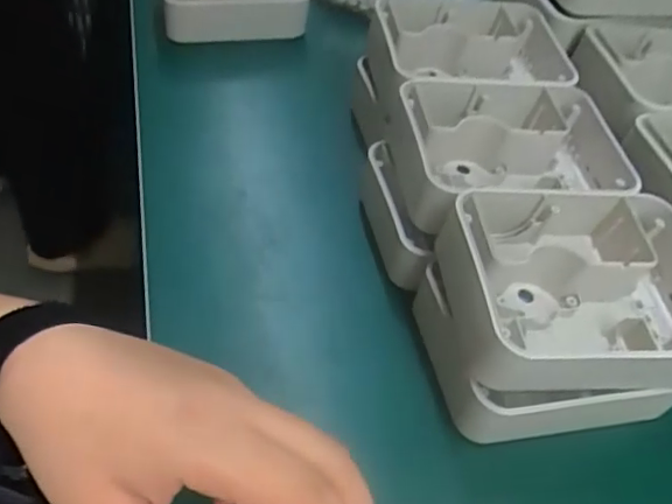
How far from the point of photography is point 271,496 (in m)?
0.24

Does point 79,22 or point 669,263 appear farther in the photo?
point 79,22

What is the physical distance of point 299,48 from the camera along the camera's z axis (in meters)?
0.58

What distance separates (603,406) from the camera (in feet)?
1.15

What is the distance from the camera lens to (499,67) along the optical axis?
1.588 ft

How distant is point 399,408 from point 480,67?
0.26m

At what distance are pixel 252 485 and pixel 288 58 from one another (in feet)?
1.39

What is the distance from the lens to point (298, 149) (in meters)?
0.48

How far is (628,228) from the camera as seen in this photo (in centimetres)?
37.6

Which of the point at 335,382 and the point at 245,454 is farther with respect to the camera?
the point at 335,382

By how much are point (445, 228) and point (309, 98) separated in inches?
8.07

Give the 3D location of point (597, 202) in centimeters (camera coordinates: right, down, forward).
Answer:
(14.4, -2.9, 37.9)

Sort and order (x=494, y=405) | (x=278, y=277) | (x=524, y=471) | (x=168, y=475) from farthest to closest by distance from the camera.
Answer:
(x=278, y=277), (x=524, y=471), (x=494, y=405), (x=168, y=475)

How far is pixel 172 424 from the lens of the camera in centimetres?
23.1

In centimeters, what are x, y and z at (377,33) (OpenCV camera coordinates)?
(3.2, -17.6, 51.8)

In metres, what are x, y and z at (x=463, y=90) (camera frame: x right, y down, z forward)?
(0.080, -0.104, 0.421)

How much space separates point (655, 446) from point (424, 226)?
0.542 ft

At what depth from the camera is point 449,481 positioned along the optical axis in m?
0.37

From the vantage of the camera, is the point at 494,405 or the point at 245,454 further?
the point at 494,405

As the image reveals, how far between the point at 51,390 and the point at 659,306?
12.59 inches

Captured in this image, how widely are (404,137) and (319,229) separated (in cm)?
8.4

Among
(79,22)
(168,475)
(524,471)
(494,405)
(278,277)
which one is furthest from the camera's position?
(79,22)

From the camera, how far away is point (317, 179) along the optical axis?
18.55 inches
